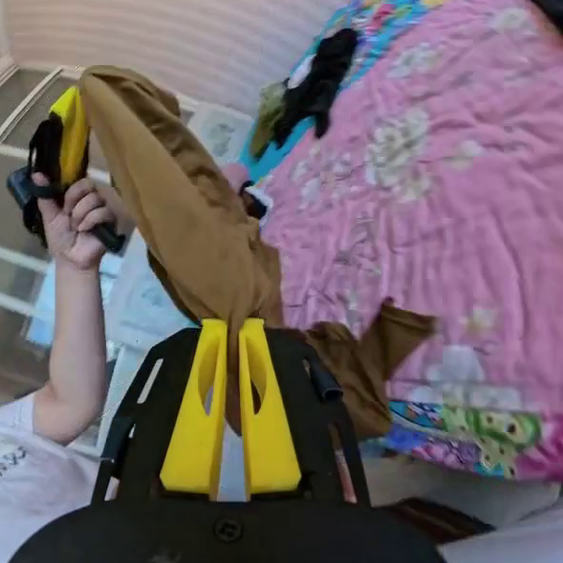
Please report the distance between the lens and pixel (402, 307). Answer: 333 millimetres
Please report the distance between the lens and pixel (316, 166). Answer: 723 millimetres
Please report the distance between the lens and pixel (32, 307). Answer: 1128 millimetres
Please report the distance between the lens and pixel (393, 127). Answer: 473 millimetres
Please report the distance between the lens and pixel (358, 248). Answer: 459 millimetres
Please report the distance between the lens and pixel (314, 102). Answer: 848 millimetres
